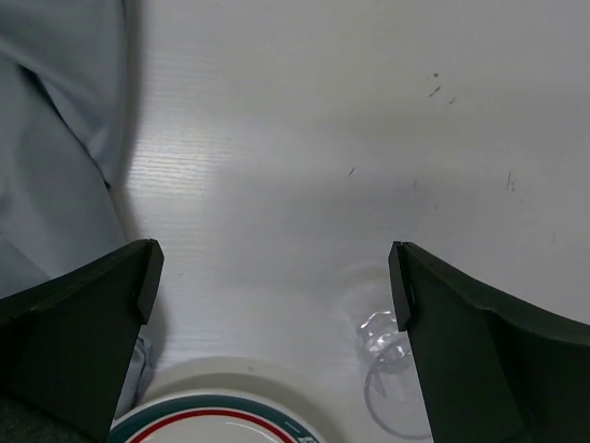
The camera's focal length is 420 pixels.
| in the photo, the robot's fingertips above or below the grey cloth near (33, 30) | below |
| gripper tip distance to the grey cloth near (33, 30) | 21.7 cm |
